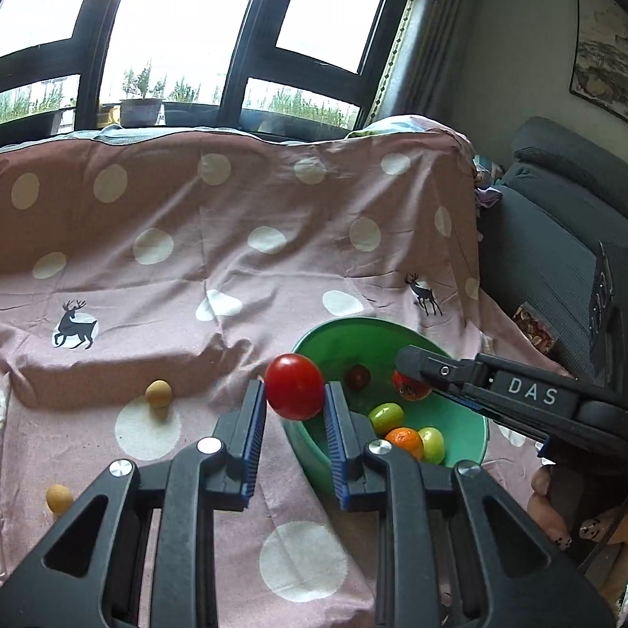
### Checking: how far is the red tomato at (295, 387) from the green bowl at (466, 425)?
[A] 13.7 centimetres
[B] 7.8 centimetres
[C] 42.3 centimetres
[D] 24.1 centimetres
[D]

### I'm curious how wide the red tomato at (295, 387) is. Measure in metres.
0.024 metres

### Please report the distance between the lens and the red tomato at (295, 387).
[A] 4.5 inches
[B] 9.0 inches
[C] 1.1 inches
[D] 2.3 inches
[A]

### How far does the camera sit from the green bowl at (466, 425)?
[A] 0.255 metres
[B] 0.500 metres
[A]

